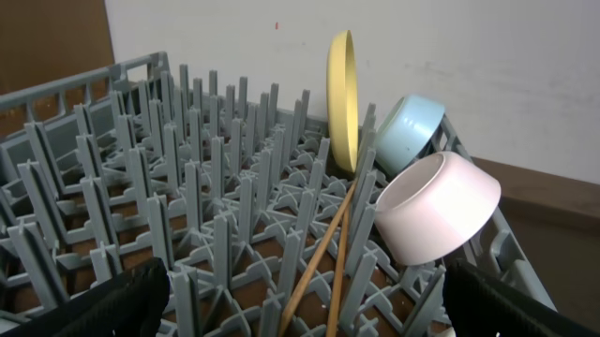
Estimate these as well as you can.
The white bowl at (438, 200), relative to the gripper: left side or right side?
Right!
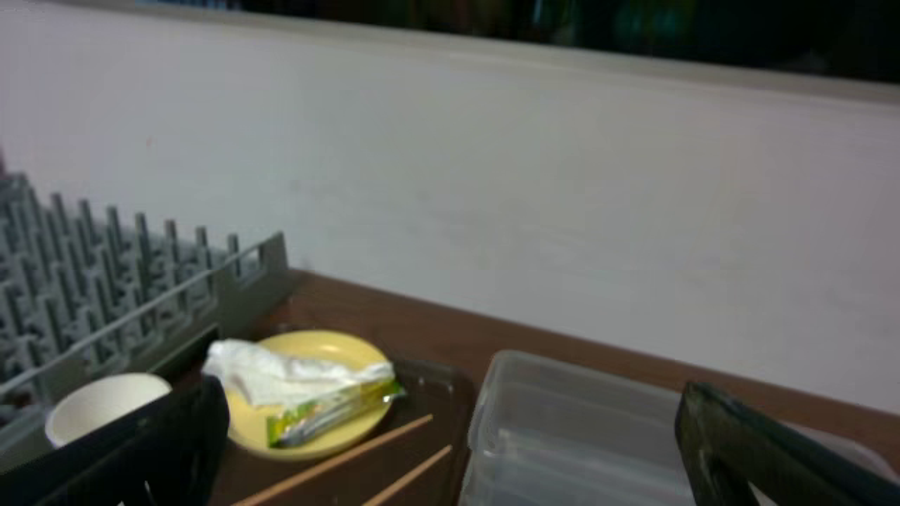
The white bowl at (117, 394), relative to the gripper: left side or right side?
Left!
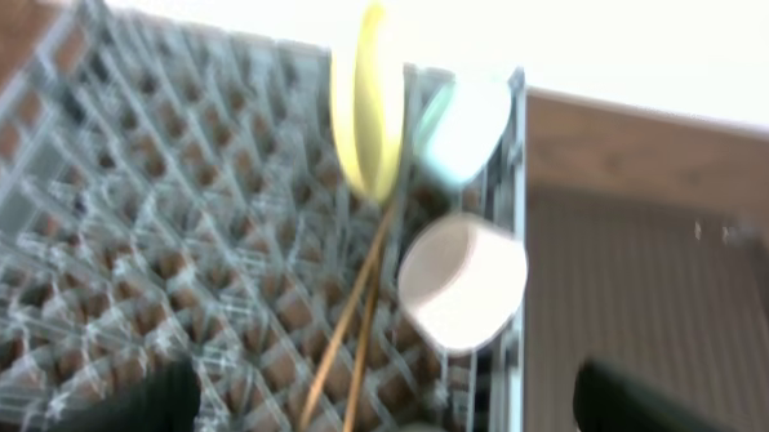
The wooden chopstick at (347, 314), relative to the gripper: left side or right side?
Left!
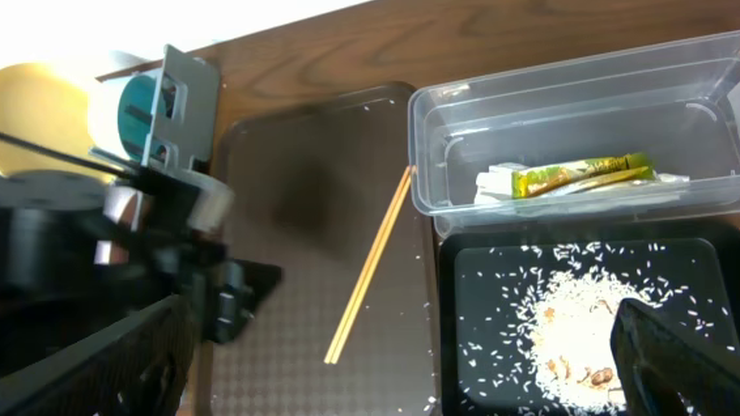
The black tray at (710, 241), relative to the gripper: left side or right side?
Right!
